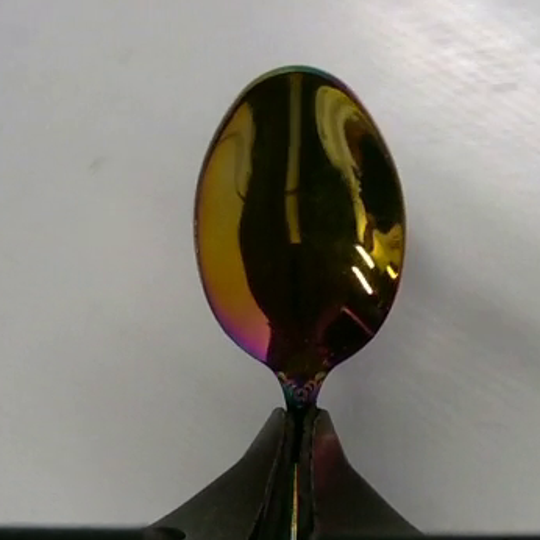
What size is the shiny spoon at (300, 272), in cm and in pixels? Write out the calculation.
Physical span ≈ 7.0 cm
Edges: (300, 67), (300, 409)
Span in the image = 409 - 67 = 342 px
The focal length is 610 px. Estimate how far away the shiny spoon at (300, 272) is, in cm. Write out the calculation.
Depth = focal length * physical span / span in the image = 610 * 7.0 / 342 = 12.5 cm
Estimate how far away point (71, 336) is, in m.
0.227
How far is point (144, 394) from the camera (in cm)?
22.9
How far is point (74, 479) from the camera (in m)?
0.246
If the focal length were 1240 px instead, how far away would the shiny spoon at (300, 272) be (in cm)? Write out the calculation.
Depth = focal length * physical span / span in the image = 1240 * 7.0 / 342 = 25.4 cm
